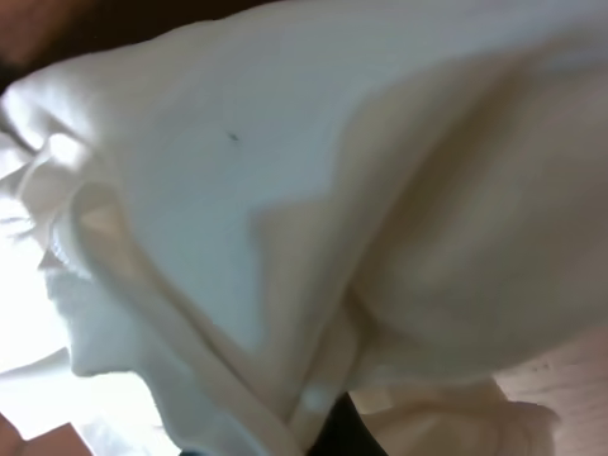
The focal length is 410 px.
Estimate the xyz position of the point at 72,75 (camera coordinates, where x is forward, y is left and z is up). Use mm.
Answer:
(152, 88, 58)

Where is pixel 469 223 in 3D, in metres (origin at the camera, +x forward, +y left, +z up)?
(0.161, -0.064, 0.002)

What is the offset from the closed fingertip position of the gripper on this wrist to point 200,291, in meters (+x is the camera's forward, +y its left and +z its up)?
(0.038, 0.030, 0.014)

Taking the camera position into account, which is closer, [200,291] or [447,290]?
[200,291]

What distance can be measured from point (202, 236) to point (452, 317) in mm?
104

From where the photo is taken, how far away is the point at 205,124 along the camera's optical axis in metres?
0.151

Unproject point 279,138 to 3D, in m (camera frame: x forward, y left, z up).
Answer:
(0.151, 0.009, 0.033)

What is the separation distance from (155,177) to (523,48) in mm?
139

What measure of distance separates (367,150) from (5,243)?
0.510 ft

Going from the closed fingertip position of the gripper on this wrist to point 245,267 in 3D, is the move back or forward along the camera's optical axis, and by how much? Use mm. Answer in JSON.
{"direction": "forward", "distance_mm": 40}

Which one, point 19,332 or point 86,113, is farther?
point 19,332

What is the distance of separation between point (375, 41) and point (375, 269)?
0.270ft

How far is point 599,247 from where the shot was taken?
173mm

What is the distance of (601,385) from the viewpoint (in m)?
0.210

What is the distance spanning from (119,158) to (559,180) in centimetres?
16.9

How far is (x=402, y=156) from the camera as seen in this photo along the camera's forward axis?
0.494 feet

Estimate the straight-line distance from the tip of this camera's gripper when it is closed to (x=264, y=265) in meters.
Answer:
0.047

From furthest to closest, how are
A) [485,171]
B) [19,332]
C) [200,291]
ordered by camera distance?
[19,332] > [485,171] > [200,291]

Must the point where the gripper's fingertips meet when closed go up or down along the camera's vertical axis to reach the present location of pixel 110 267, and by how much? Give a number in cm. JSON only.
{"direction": "up", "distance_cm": 2.1}

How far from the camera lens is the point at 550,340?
7.36 inches

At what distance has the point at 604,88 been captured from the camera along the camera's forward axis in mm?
152

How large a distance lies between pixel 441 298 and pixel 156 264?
10.8 centimetres

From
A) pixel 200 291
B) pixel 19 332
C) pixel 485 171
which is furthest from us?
pixel 19 332

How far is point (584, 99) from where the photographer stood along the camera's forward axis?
15.3cm

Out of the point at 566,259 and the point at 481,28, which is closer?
the point at 481,28

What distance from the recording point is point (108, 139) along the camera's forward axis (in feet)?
0.494

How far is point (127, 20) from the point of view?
0.160 meters
